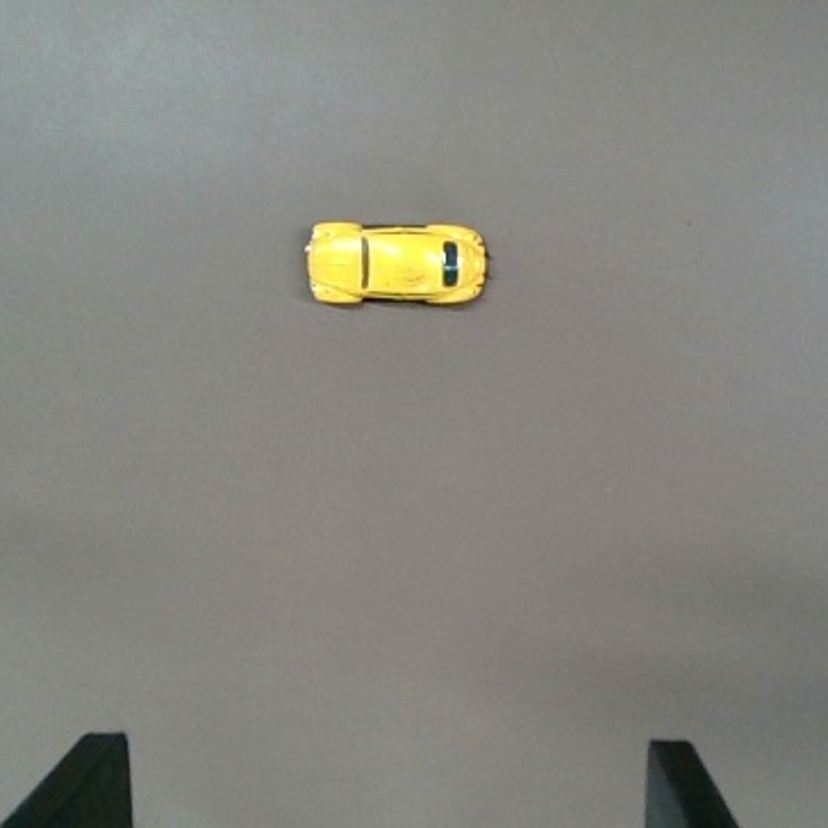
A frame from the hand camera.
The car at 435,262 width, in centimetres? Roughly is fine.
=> 4
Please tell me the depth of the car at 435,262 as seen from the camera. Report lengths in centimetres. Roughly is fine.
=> 51
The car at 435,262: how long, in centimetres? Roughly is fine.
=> 11
